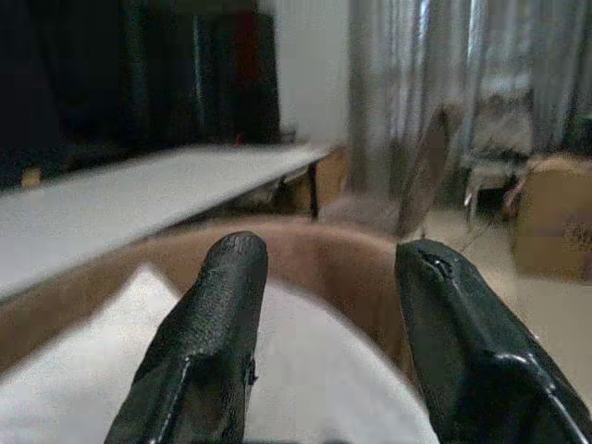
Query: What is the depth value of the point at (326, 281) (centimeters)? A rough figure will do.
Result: It's roughly 63 centimeters from the lens.
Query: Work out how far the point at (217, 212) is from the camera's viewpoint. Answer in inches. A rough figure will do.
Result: Approximately 35 inches.
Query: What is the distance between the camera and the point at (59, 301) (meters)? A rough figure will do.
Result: It's roughly 0.50 meters from the lens.
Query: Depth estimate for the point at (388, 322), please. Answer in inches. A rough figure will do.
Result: Around 24 inches.
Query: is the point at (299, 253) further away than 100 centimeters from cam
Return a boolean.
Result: false
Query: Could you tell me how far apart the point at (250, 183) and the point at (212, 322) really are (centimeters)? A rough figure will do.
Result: Around 100 centimeters.
